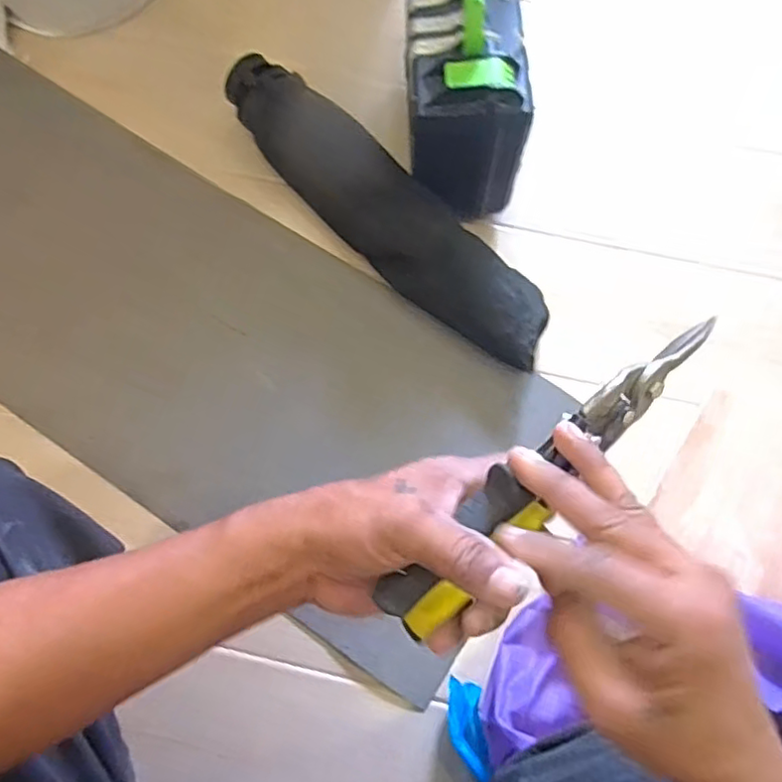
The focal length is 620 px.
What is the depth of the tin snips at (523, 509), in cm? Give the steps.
Opposite edges: (712, 316), (405, 630)
Actual size ≈ 23.9 cm
Size in pixels = √((712 - 405)² + (630 - 316)²) = 439 px
Depth = focal length × actual size / size in pixels = 620 × 23.9 / 439 = 33.8 cm
